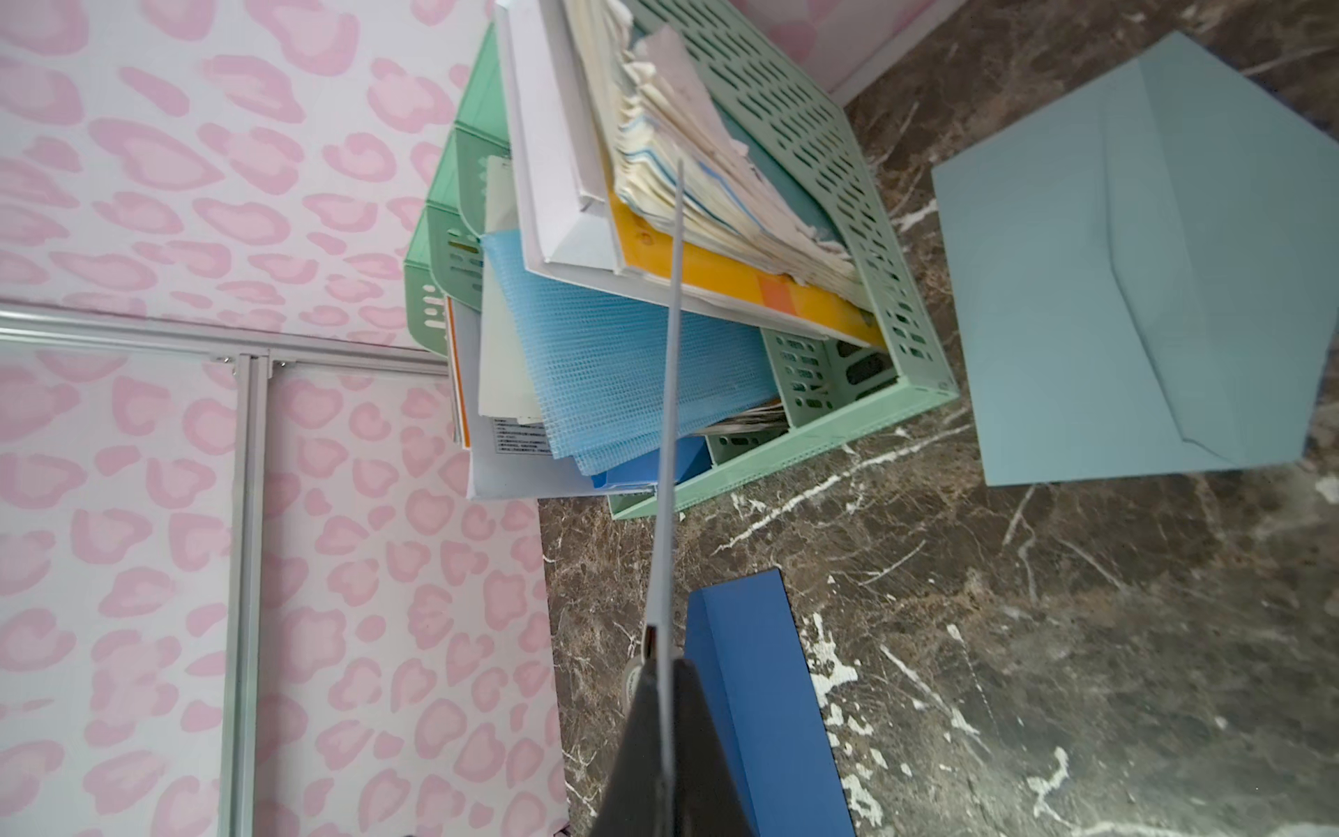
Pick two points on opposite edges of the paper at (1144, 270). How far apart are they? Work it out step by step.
Physical size ≈ 22.1 cm
Edges: (1129, 62), (1159, 473)
Size in the image = √((1159 − 1129)² + (473 − 62)²) = 412 px
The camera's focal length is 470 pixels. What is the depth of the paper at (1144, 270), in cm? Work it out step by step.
Distance from the camera = focal length × physical size / size in the image = 470 × 22.1 / 412 = 25.2 cm
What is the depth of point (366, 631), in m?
0.67
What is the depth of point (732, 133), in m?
0.25
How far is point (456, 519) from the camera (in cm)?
78.3
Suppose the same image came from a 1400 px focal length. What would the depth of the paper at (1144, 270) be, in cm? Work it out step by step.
Distance from the camera = focal length × physical size / size in the image = 1400 × 22.1 / 412 = 75.1 cm
